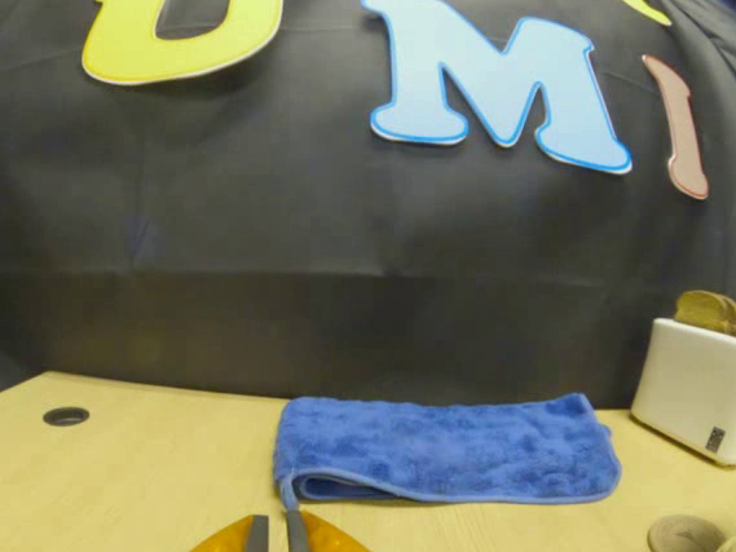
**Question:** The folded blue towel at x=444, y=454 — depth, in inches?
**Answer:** 14.8 inches

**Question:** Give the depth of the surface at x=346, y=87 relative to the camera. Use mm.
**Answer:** 543 millimetres

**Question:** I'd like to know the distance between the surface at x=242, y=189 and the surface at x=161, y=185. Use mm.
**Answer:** 120 millimetres

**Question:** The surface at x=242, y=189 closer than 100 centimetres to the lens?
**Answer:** Yes

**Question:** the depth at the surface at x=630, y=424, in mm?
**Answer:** 526 millimetres

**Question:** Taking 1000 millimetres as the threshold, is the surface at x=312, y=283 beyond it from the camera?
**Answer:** No

